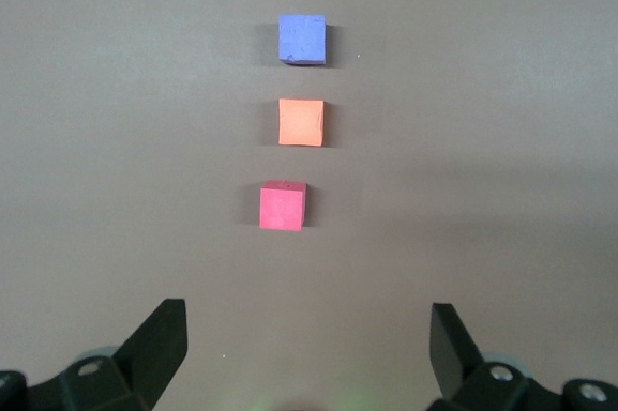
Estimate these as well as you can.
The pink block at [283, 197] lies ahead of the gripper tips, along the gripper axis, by 42.1 centimetres.
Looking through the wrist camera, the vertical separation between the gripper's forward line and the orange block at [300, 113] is 10.2 centimetres up.
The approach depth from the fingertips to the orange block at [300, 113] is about 41.7 centimetres.
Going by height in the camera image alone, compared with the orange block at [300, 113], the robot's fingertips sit lower.
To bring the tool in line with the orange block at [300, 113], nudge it left.
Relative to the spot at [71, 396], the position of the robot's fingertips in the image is higher.
